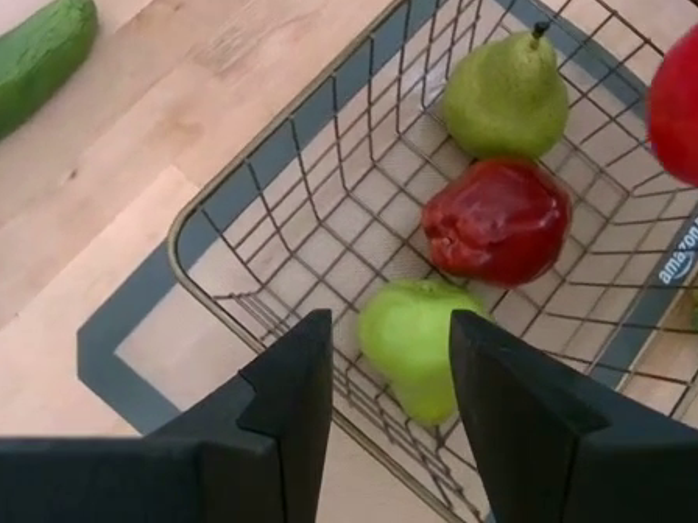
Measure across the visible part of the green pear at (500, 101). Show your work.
Physical span ≈ 7.4 cm
Opposite edges: (443, 118), (563, 84)
Apparent span = √((563 - 443)² + (118 - 84)²) = 125 px
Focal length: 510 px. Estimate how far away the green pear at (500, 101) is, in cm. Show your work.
Depth = focal length × physical span / apparent span = 510 × 7.4 / 125 = 30.2 cm
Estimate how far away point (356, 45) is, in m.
0.231
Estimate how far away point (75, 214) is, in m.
0.320
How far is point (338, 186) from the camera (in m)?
0.345
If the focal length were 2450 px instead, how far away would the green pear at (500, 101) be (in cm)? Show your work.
Depth = focal length × physical span / apparent span = 2450 × 7.4 / 125 = 145.0 cm
